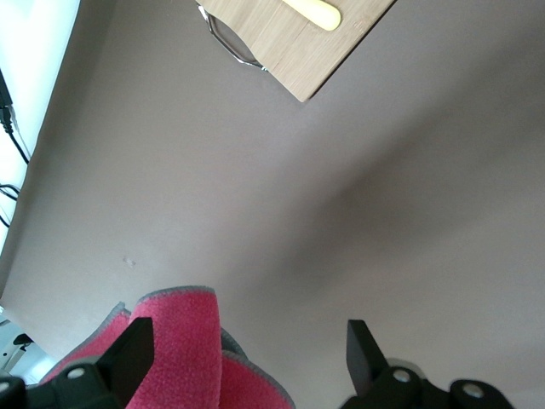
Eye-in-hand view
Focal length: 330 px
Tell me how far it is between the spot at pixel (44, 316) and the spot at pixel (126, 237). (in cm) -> About 55.1 centimeters
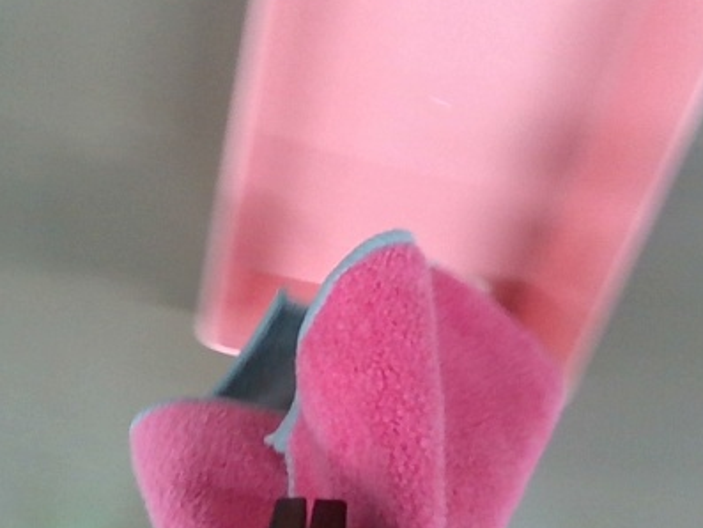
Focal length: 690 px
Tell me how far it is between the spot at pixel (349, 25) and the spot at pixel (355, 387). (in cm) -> About 33.2 centimeters
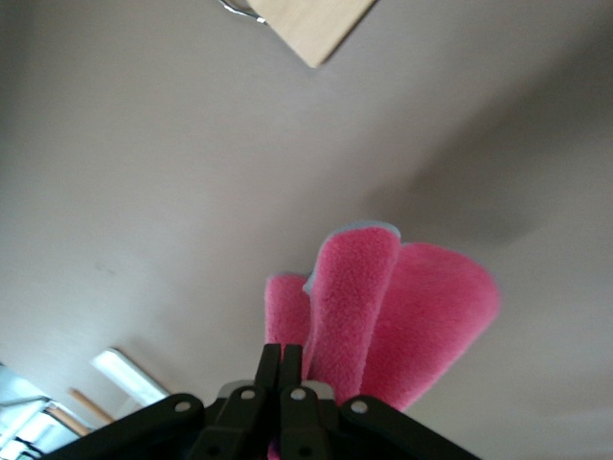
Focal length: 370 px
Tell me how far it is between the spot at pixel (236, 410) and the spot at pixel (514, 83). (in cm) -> About 33.1 centimeters
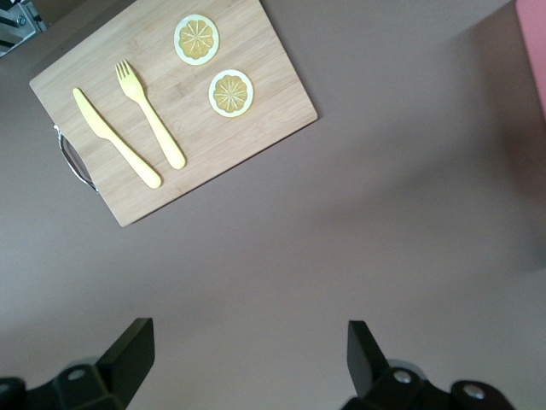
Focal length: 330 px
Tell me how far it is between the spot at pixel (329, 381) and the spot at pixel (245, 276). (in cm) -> About 22.5 centimeters
